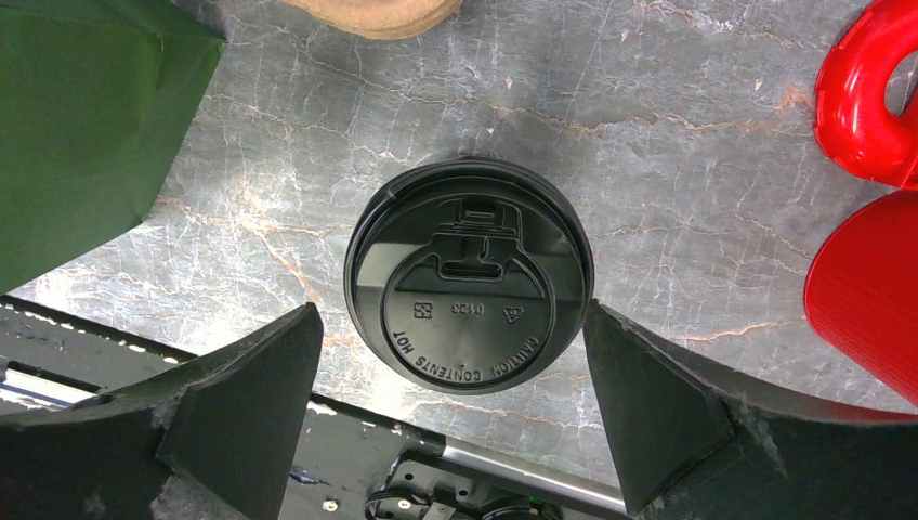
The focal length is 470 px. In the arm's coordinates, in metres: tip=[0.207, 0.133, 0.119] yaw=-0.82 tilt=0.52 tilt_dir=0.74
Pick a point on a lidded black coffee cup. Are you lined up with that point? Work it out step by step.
Lidded black coffee cup: pixel (469, 272)
Going straight down, the gripper lands at: (452, 302)
Error right in the picture ≈ 0.006 m
Error up in the picture ≈ 0.011 m
Picture right, in the arm's axes = (cos(yaw), sin(yaw)) = (cos(-0.82), sin(-0.82)) = (0.682, -0.731)
Picture up, in the arm's axes = (-sin(yaw), cos(yaw)) = (0.731, 0.682)
Move = error right × picture right + error up × picture up = 0.006 × (0.682, -0.731) + 0.011 × (0.731, 0.682) = (0.012, 0.003) m
Goal = tip + move = (0.207, 0.133) + (0.012, 0.003) = (0.219, 0.136) m
Length of the move = √(0.012² + 0.003²) = 0.012 m
Lined up (within 0.02 m)? 0.012 < 0.02, so yes
